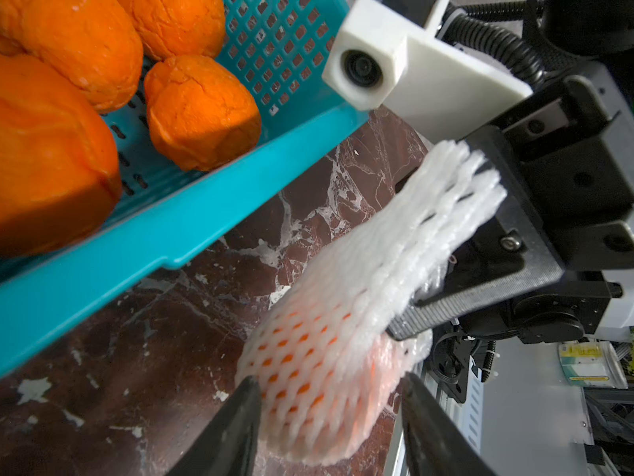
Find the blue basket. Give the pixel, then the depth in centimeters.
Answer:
(157,242), 7.1 centimeters

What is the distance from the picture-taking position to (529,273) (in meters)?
0.104

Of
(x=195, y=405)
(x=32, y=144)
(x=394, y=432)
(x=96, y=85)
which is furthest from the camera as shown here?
(x=394, y=432)

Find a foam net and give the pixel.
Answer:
(384, 256)

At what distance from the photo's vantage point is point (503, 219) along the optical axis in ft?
0.341

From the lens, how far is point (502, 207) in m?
0.103

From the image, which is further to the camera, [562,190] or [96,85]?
[96,85]

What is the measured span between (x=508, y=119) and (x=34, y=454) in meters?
0.235

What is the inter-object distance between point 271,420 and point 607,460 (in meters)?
0.756

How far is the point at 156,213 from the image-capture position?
7.3 centimetres

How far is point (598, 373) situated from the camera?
0.508m

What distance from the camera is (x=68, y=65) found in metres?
0.123

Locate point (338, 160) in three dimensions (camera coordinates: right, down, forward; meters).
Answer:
(0.026, -0.083, 0.306)

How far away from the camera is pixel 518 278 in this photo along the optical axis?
0.104 m

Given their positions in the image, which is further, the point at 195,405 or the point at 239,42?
the point at 239,42

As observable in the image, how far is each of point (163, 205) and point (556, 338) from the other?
332mm

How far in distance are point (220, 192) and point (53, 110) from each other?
6.6 cm

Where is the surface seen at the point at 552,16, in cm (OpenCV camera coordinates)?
(11.7, -10.3, 12.5)

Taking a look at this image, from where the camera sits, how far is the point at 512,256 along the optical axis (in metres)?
0.108

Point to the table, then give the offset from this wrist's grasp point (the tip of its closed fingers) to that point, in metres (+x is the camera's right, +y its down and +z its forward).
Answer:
(157, 350), offset (-0.092, 0.007, 0.056)
